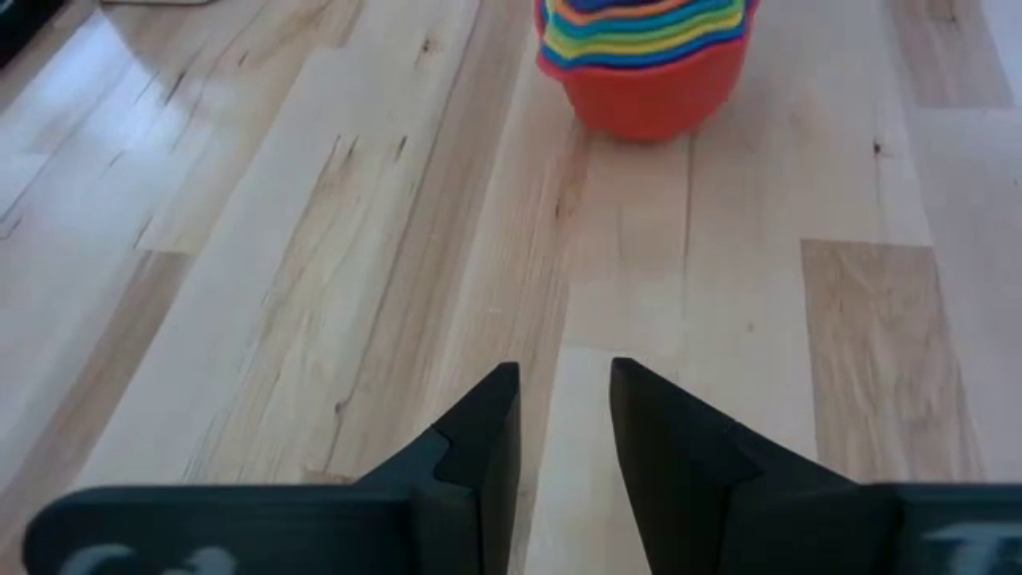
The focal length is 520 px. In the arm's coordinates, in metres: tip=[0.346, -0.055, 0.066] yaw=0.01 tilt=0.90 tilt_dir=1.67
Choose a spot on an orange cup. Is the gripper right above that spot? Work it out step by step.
Orange cup: at (644, 104)
Going straight down, the gripper lands at: (573, 465)
Gap right in the picture: about 0.037 m
Gap up in the picture: about 0.135 m
Picture right, in the arm's axes = (cos(yaw), sin(yaw)) = (cos(0.01), sin(0.01)) = (1.000, 0.010)
Picture up, in the arm's axes = (-sin(yaw), cos(yaw)) = (-0.010, 1.000)
Move = gap right * picture right + gap up * picture up = 0.037 * (1.000, 0.010) + 0.135 * (-0.010, 1.000) = (0.036, 0.135) m
New position = tip + move = (0.346, -0.055) + (0.036, 0.135) = (0.382, 0.080) m
Length of the move = sqrt(0.036^2 + 0.135^2) = 0.140 m
Lined up (within 0.02 m)? 0.140 >= 0.02, so no
